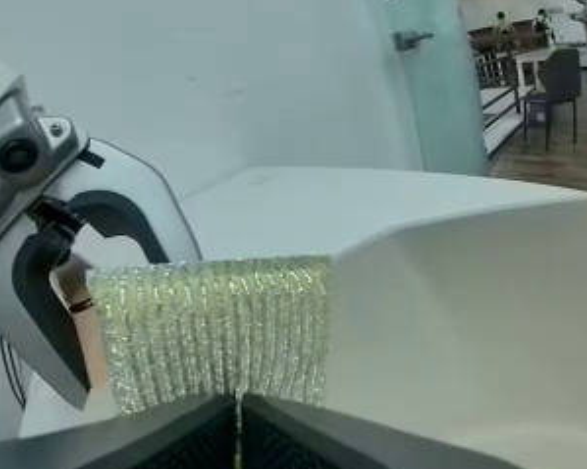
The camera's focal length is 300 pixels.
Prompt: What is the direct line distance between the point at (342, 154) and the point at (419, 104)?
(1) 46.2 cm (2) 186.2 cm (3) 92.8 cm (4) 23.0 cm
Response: 1

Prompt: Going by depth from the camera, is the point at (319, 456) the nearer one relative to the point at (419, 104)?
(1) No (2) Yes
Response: 2

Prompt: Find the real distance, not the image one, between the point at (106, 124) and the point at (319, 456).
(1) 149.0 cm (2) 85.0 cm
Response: 2

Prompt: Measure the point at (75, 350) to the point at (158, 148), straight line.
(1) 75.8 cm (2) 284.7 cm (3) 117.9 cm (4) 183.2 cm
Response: 1

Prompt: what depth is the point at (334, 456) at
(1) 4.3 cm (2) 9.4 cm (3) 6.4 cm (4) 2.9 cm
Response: 3

